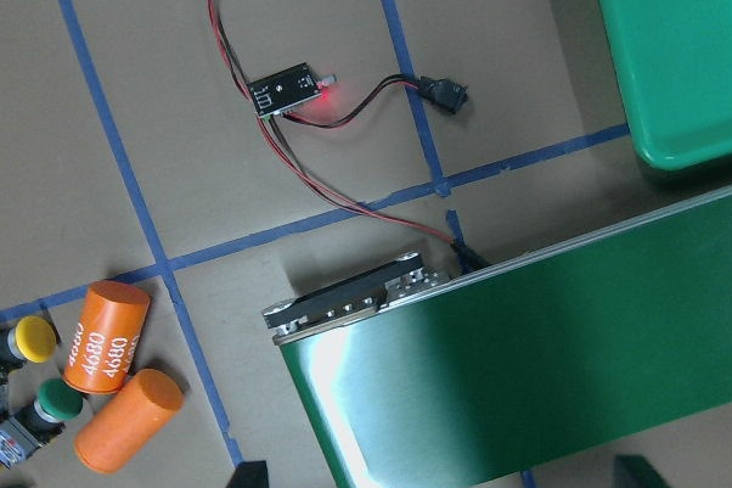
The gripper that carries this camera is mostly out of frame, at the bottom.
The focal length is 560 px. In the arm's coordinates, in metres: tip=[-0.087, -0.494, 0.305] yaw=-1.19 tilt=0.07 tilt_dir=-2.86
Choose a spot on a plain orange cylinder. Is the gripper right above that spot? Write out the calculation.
Plain orange cylinder: at (150, 400)
Going straight down, the gripper lands at: (412, 286)
Gap right in the image ≈ -0.211 m
Gap up in the image ≈ -0.099 m
Image right, in the arm's axes = (cos(yaw), sin(yaw)) = (cos(-1.19), sin(-1.19)) = (0.372, -0.928)
Image up, in the arm's axes = (-sin(yaw), cos(yaw)) = (0.928, 0.372)
Move = gap right × image right + gap up × image up = -0.211 × (0.372, -0.928) + (-0.099) × (0.928, 0.372) = (-0.170, 0.159) m
Goal = tip + move = (-0.087, -0.494) + (-0.170, 0.159) = (-0.257, -0.335) m
Length of the move = √((-0.170)² + 0.159²) = 0.233 m
Lined up (within 0.02 m)? 0.233 ≥ 0.02, so no
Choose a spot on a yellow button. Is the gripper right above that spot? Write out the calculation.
Yellow button: at (37, 340)
Going straight down, the gripper lands at: (412, 286)
Gap right in the image ≈ -0.312 m
Gap up in the image ≈ -0.055 m
Image right, in the arm's axes = (cos(yaw), sin(yaw)) = (cos(-1.19), sin(-1.19)) = (0.372, -0.928)
Image up, in the arm's axes = (-sin(yaw), cos(yaw)) = (0.928, 0.372)
Move = gap right × image right + gap up × image up = -0.312 × (0.372, -0.928) + (-0.055) × (0.928, 0.372) = (-0.167, 0.269) m
Goal = tip + move = (-0.087, -0.494) + (-0.167, 0.269) = (-0.254, -0.225) m
Length of the move = √((-0.167)² + 0.269²) = 0.317 m
Lined up (within 0.02 m)? 0.317 ≥ 0.02, so no
